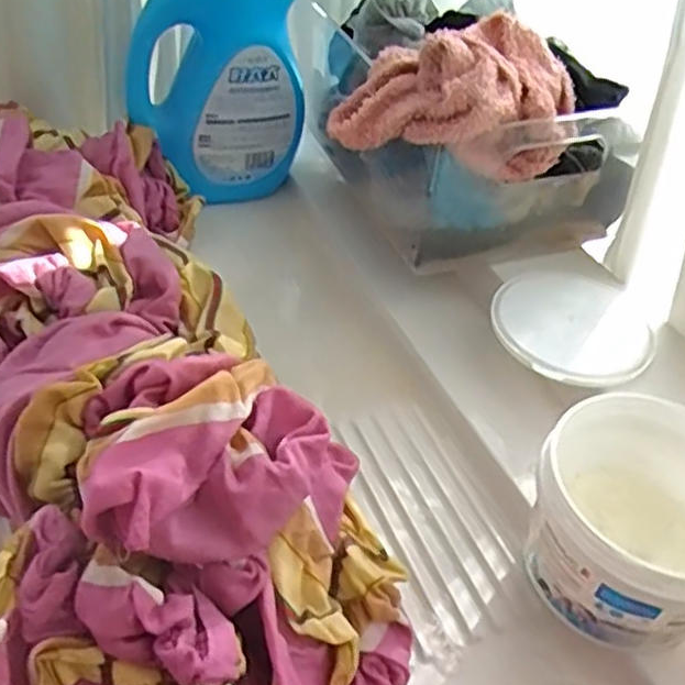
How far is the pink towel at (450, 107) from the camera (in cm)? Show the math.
Edge pixels: (332, 109), (574, 109)
True size ~ 18.3 cm
Size in the image = 574 - 332 = 242 px
Focal length ~ 760 px
Depth = focal length * true size / size in the image = 760 * 18.3 / 242 = 57.5 cm
